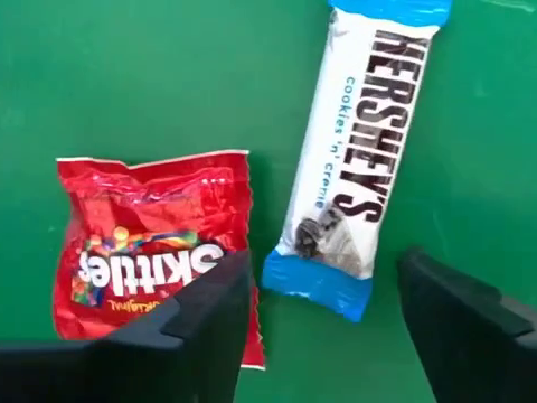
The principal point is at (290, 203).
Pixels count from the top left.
**Question:** How would the fingertips need to move, in mm along the camera axes x right, y down, z forward, to reach the white-and-blue bar? Give x, y, z.
**Answer:** 4, -30, -11

**Question:** camera frame (x right, y down, z forward): where is the red packet relative to the fingertip point, in mm?
**Answer:** -58, 1, 9

